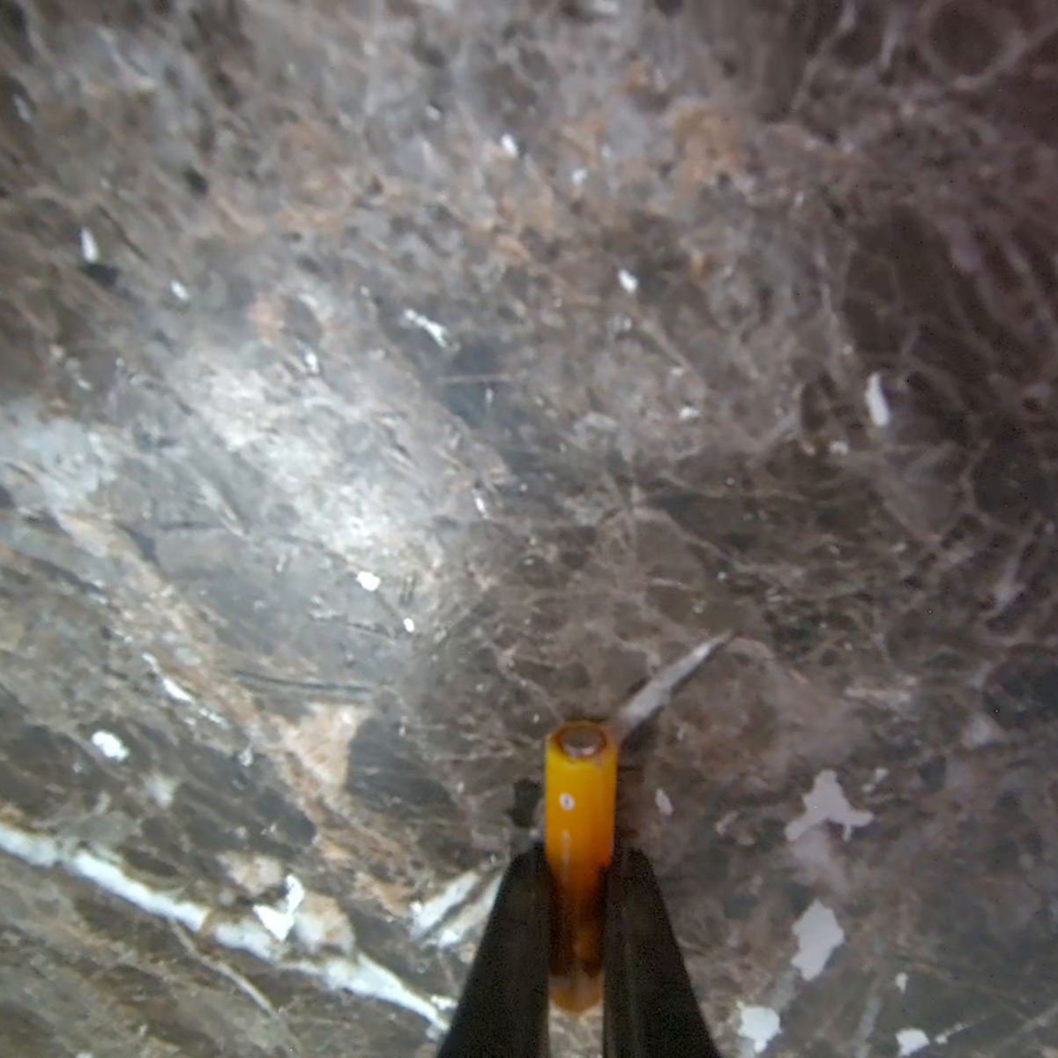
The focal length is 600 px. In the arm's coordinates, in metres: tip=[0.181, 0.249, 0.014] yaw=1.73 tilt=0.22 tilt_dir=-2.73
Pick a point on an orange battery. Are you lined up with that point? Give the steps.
Orange battery: pixel (579, 804)
Spot straight below the gripper: (565, 864)
Gap right in the picture ~ 0.003 m
Gap up in the picture ~ 0.017 m
Picture right, in the arm's axes = (cos(yaw), sin(yaw)) = (cos(1.73), sin(1.73)) = (-0.159, 0.987)
Picture up, in the arm's axes = (-sin(yaw), cos(yaw)) = (-0.987, -0.159)
Move = gap right * picture right + gap up * picture up = 0.003 * (-0.159, 0.987) + 0.017 * (-0.987, -0.159) = (-0.017, 0.000) m
Target = tip + move = (0.181, 0.249) + (-0.017, 0.000) = (0.164, 0.249) m
Distance to move = sqrt((-0.017)**2 + 0.000**2) = 0.017 m
Lined up (within 0.02 m)? 0.017 < 0.02, so yes
